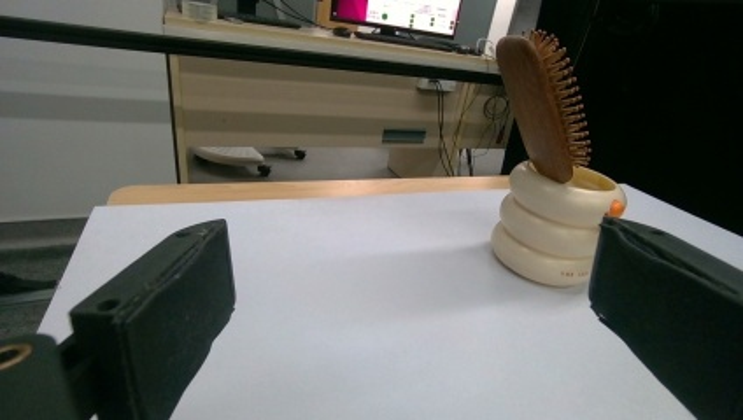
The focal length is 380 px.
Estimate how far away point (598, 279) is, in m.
0.089
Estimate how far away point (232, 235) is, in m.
0.360
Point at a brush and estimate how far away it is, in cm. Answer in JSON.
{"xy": [535, 65], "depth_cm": 27.3}
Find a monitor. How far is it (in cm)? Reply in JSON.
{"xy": [426, 18], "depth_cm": 179.2}
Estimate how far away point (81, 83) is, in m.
1.127
